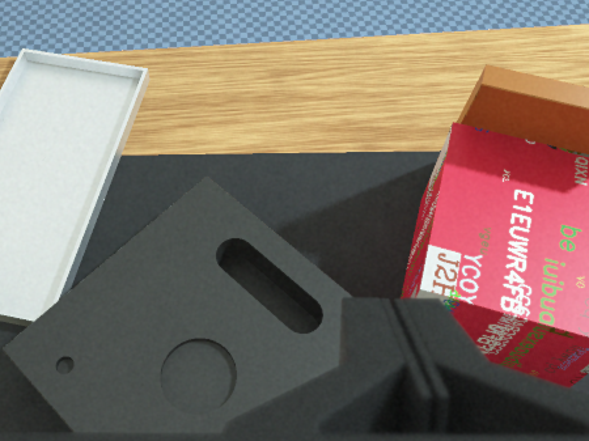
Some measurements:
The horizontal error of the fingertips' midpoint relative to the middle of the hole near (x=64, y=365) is 11.4 centimeters.
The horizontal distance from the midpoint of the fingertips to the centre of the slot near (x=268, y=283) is 8.7 centimeters.
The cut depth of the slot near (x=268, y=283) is 1.9 centimeters.
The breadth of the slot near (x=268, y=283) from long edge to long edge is 1.8 centimeters.
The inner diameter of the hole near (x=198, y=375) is 3.2 centimeters.
